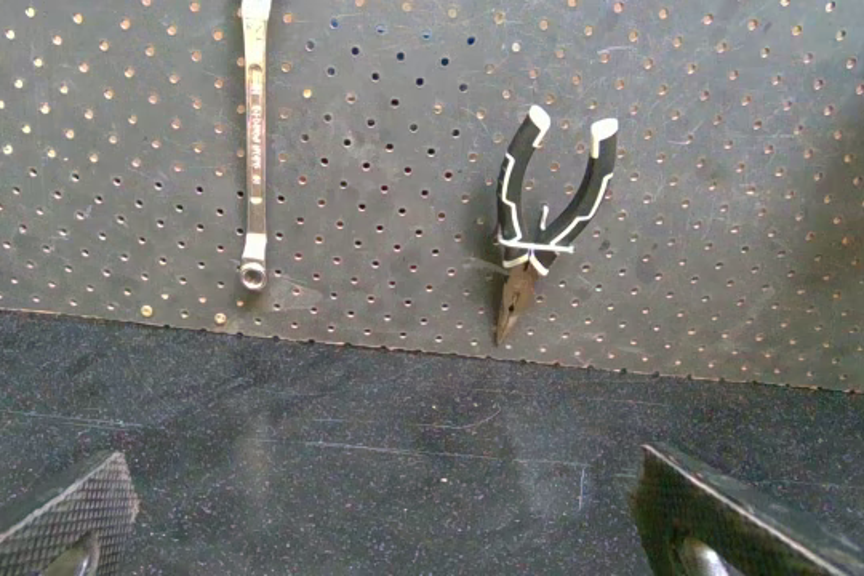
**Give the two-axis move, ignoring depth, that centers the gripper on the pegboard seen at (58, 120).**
Roughly 20.5 centimeters left and 2.6 centimeters up.

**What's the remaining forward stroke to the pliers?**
About 22.6 centimeters.

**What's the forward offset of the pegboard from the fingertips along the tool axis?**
Still 24.1 centimeters.

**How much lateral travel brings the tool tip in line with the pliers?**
8.3 centimeters right.

